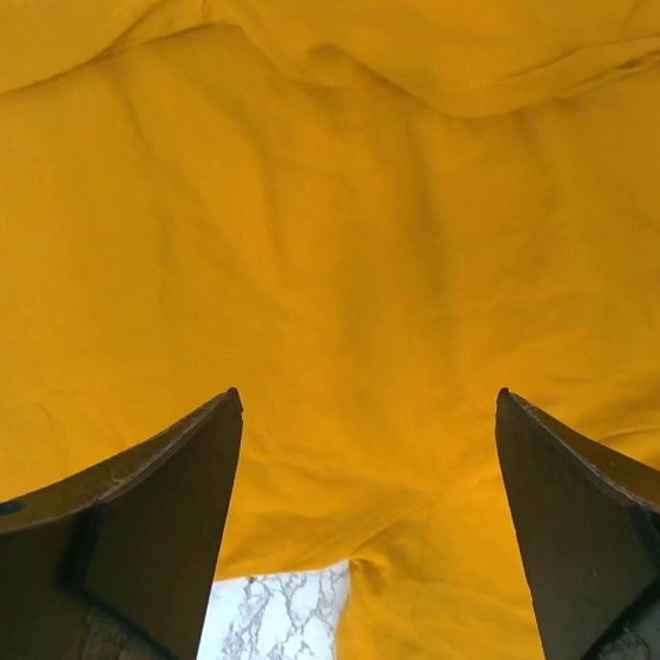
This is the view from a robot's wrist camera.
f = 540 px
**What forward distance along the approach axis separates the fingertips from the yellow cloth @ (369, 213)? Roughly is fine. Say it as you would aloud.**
Ten centimetres

